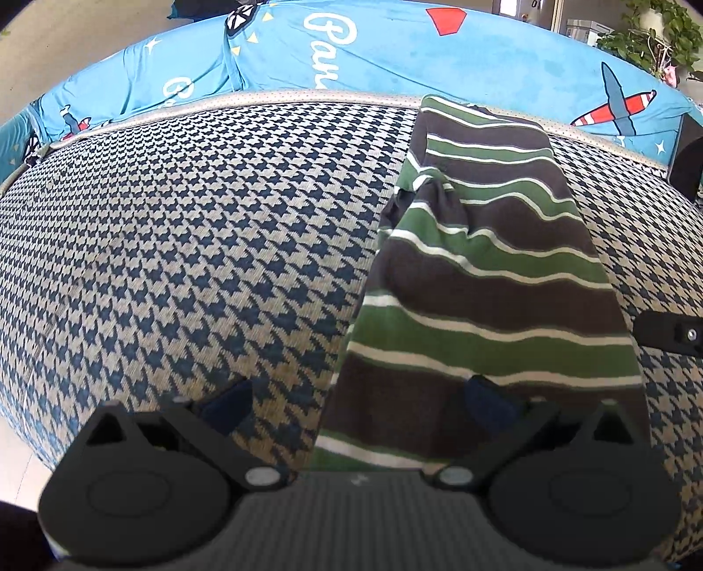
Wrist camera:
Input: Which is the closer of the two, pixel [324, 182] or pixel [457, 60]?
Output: pixel [324, 182]
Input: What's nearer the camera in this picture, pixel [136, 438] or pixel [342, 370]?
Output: pixel [136, 438]
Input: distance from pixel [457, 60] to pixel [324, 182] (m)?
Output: about 0.31 m
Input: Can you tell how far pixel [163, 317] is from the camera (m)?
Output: about 0.19 m
